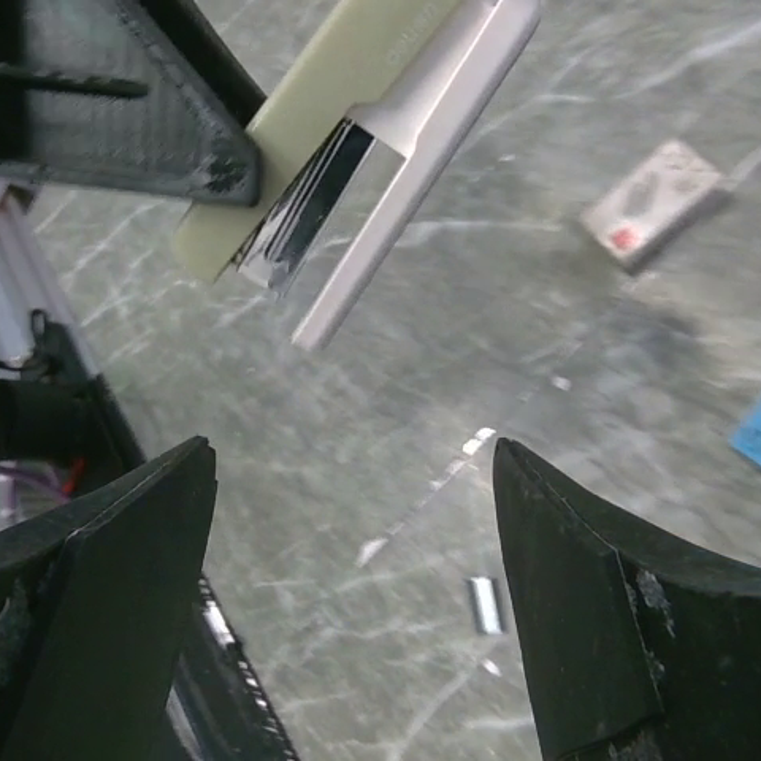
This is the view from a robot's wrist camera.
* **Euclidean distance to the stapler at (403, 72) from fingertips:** 87 mm
